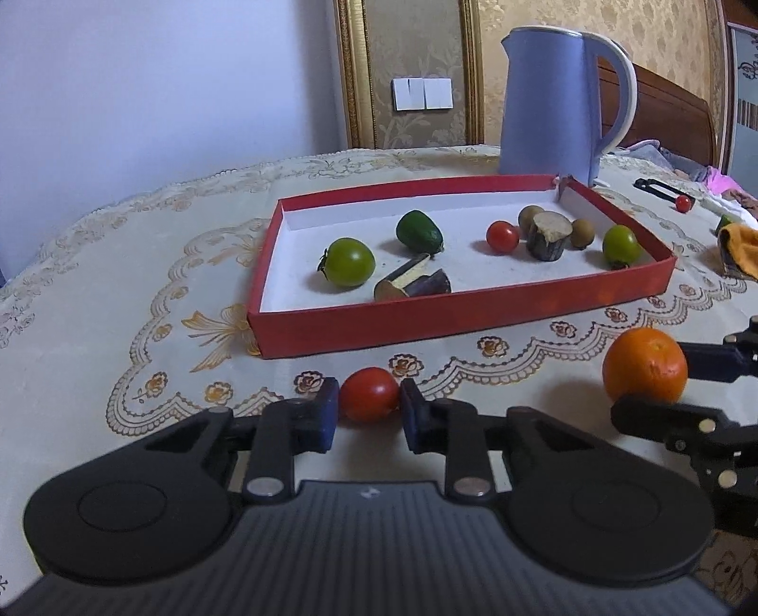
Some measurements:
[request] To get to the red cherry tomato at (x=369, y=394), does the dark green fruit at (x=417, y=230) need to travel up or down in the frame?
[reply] Down
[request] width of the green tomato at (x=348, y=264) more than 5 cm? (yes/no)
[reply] No
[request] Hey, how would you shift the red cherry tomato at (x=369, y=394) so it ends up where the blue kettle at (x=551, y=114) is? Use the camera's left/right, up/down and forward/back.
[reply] 23.2 cm right, 27.4 cm up, 22.7 cm forward
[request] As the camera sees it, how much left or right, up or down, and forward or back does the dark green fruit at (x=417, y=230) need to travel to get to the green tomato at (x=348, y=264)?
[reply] 5.0 cm left, 3.0 cm down, 3.1 cm back
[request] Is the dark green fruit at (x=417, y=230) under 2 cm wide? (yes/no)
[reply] No
